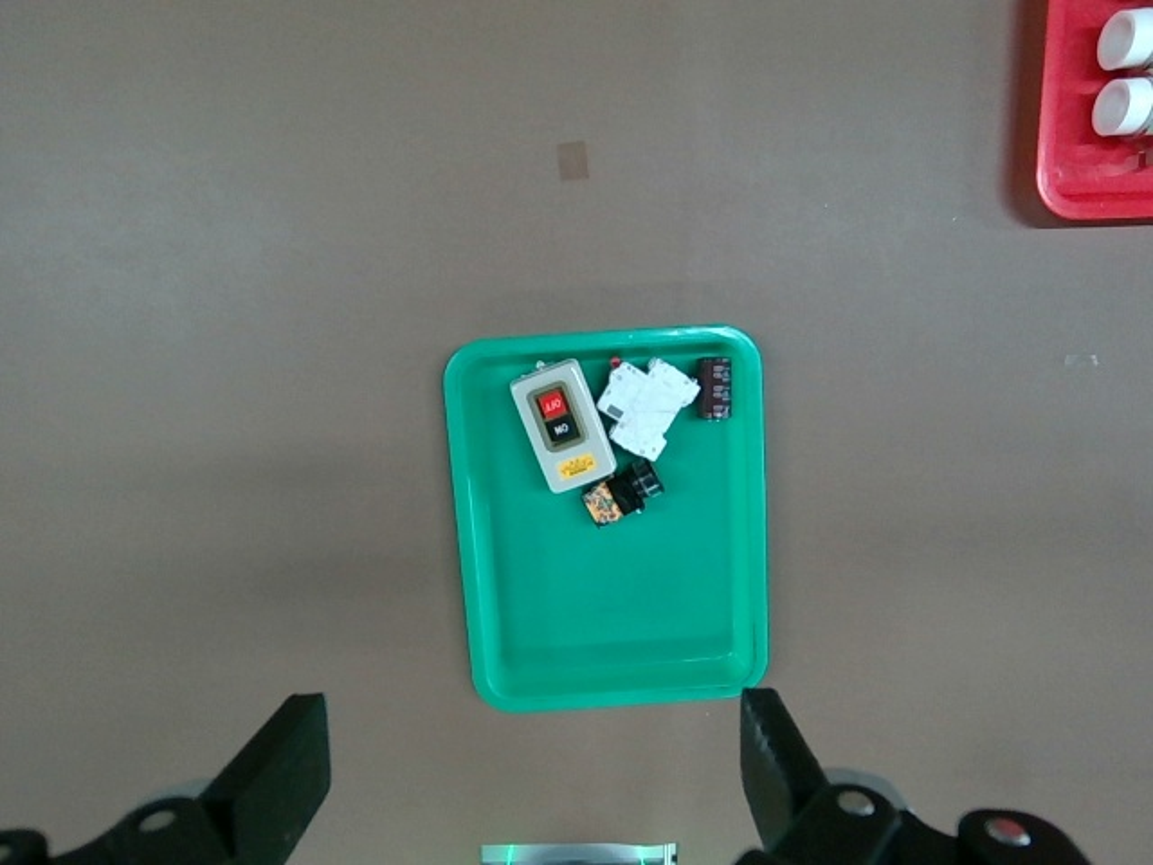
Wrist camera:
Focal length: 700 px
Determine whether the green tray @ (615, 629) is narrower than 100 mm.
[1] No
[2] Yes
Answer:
1
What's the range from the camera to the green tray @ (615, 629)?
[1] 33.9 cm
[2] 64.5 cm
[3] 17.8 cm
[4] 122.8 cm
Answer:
2
